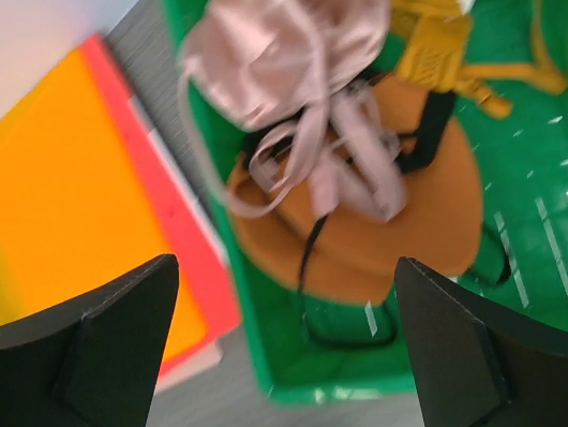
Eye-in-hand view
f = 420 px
I'd like to know how much farther the spot at x=461, y=75 is than the spot at x=30, y=374 from where the camera is. In meters, please.

It's 0.200 m deeper.

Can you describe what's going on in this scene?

A slightly blurry view looks down past two dark gripper fingers at a green bin holding a shiny pale pink fabric item with straps, a flat brown piece, dark cords and some yellow items. To the left of the bin, bright orange and red flat items lie on a grey surface.

From the camera, how far is the spot at x=274, y=49 (meters)?

0.304 m.

Estimate depth: the spot at x=31, y=12. In meters, please.

0.378 m from the camera.

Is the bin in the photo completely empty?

No, it has items in it.

Judging by depth only, is the spot at x=430, y=313 nearer to the viewer than the pink bra at x=280, y=35? Write 1 for yes and 0 for no.

1

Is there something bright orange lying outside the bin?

Yes, on the left.

